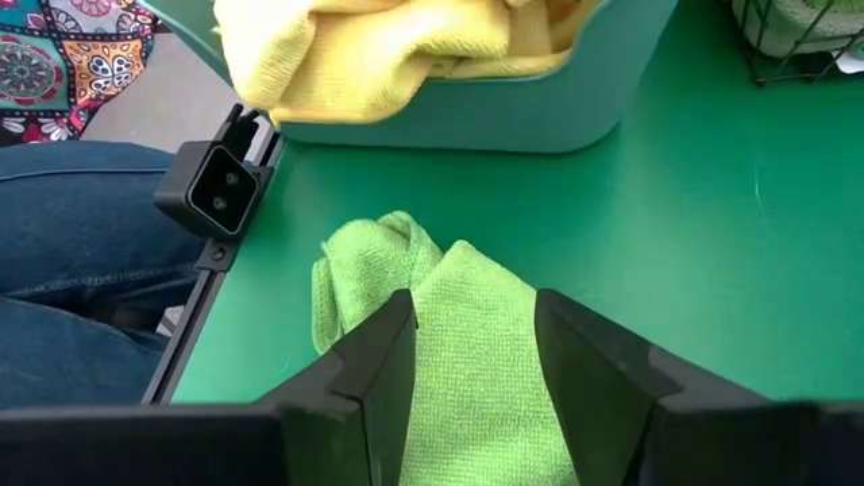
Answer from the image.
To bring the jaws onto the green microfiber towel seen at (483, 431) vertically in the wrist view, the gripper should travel 0.085 m down.
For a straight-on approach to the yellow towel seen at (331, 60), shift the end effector 0.058 m left and 0.063 m up.
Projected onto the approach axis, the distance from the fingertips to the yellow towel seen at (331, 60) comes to 0.133 m.
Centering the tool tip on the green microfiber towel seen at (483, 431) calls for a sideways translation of 0.012 m right.
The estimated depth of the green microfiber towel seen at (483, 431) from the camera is 0.186 m.
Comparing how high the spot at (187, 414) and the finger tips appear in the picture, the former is lower.
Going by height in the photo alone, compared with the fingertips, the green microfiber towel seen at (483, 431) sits lower.
